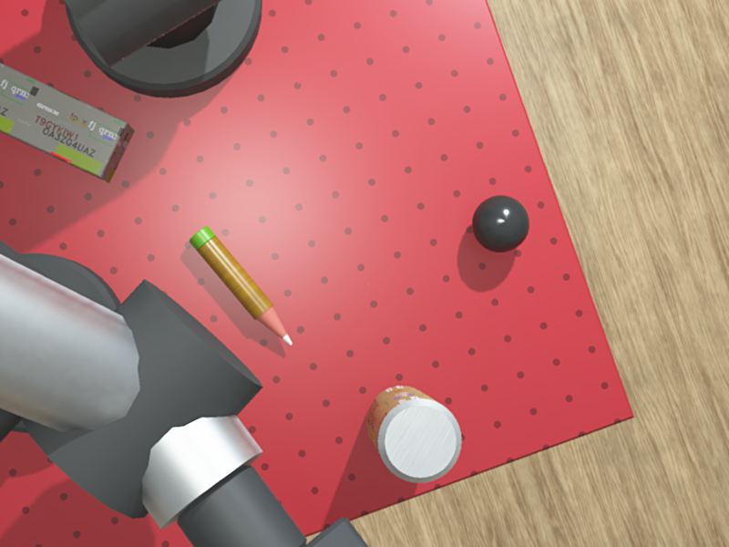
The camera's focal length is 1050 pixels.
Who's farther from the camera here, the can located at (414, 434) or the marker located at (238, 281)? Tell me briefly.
Looks like the marker.
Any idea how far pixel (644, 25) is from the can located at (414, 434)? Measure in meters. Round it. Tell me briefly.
Just about 1.09m.
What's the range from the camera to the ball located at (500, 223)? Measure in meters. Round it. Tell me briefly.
Maybe 0.76m.
